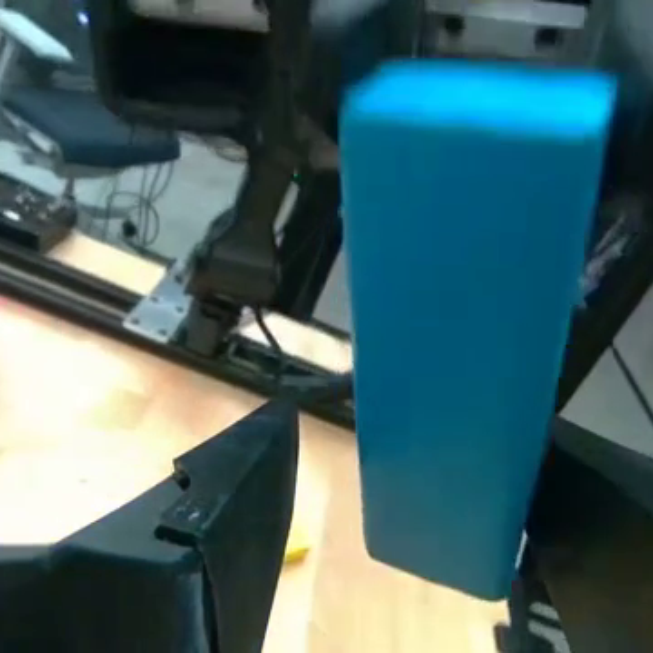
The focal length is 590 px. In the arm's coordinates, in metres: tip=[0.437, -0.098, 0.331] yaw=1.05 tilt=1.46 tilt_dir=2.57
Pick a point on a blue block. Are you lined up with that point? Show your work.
Blue block: pixel (470, 136)
Going straight down, the gripper lands: below the image
Gap right in the image ≈ -0.023 m
Gap up in the image ≈ -0.035 m (measured parallel to the ground, though from here the point appears above the landing spot)
Image right, in the arm's axes = (cos(yaw), sin(yaw)) = (cos(1.05), sin(1.05)) = (0.498, 0.867)
Image up, in the arm's axes = (-sin(yaw), cos(yaw)) = (-0.867, 0.498)
Move = gap right * image right + gap up * image up = -0.023 * (0.498, 0.867) + (-0.035) * (-0.867, 0.498) = (0.019, -0.037) m
Target = tip + move = (0.437, -0.098) + (0.019, -0.037) = (0.456, -0.135) m
Length of the move = sqrt(0.019^2 + (-0.037)^2) = 0.042 m
Lined up (within 0.02 m)? 0.042 >= 0.02, so no
